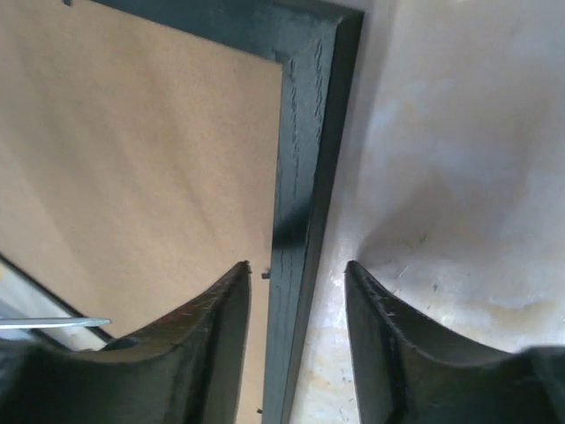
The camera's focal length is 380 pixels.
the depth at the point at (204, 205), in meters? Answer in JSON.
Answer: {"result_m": 0.172}
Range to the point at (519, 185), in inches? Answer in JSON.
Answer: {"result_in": 3.9}
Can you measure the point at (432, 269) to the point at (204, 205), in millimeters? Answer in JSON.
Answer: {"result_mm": 99}
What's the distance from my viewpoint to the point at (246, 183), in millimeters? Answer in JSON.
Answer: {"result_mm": 148}
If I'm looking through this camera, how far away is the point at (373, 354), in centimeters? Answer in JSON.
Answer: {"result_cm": 9.5}
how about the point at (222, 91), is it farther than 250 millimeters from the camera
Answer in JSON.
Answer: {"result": false}
